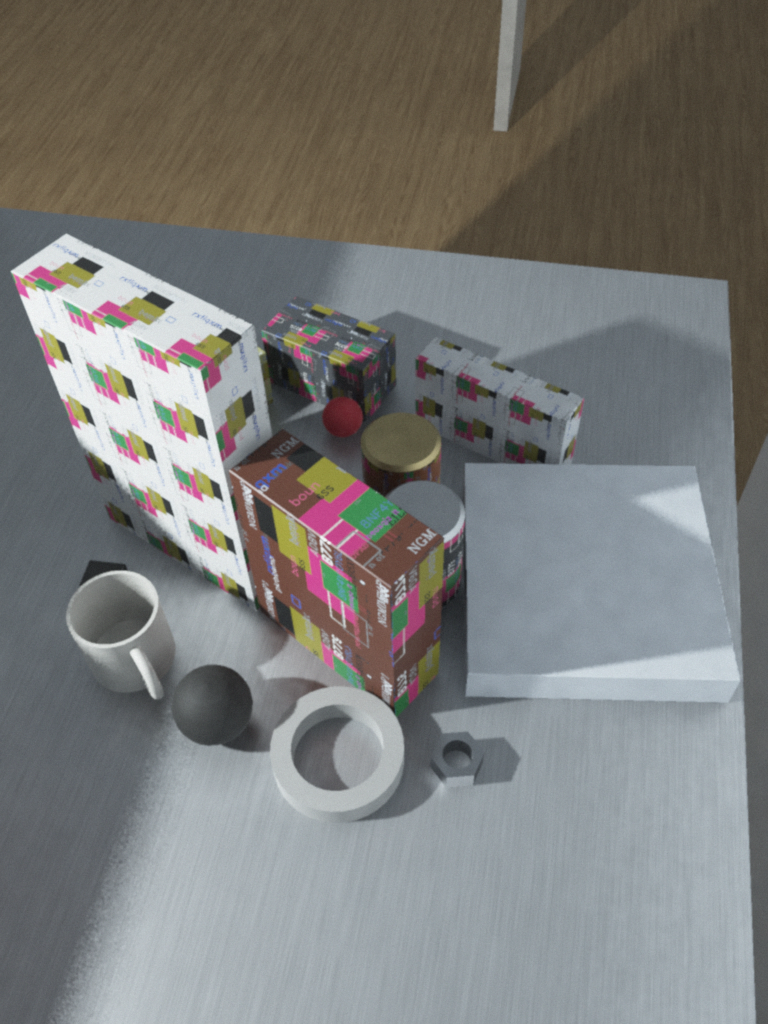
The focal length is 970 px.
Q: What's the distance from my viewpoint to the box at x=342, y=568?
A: 709mm
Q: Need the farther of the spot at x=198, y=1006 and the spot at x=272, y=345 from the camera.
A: the spot at x=272, y=345
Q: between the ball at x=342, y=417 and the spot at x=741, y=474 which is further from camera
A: the spot at x=741, y=474
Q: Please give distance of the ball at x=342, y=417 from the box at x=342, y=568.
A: 327mm
